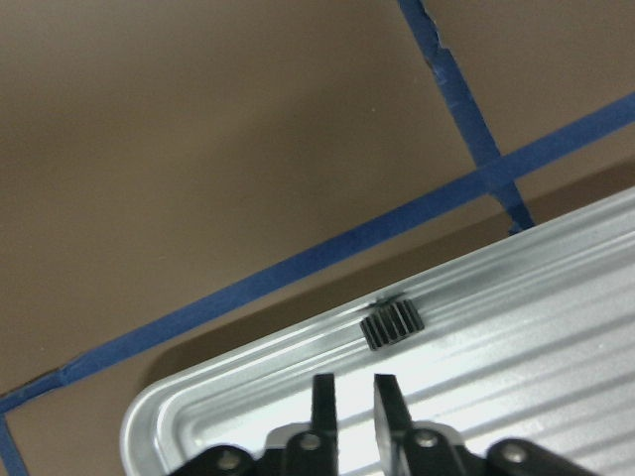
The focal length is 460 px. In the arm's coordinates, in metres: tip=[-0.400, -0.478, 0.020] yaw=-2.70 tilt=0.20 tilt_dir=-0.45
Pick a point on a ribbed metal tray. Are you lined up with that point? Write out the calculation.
Ribbed metal tray: at (523, 352)
Spot straight below the gripper: (356, 385)
Offset right in the picture ~ 0.064 m
Offset up in the picture ~ 0.014 m
Picture right, in the arm's axes = (cos(yaw), sin(yaw)) = (cos(-2.70), sin(-2.70)) = (-0.904, -0.427)
Picture up, in the arm's axes = (-sin(yaw), cos(yaw)) = (0.427, -0.904)
Move = offset right * picture right + offset up * picture up = 0.064 * (-0.904, -0.427) + 0.014 * (0.427, -0.904) = (-0.052, -0.040) m
New position = tip + move = (-0.400, -0.478) + (-0.052, -0.040) = (-0.452, -0.518) m
Distance to move = sqrt((-0.052)**2 + (-0.040)**2) = 0.066 m
Lined up (within 0.02 m)? 0.066 >= 0.02, so no
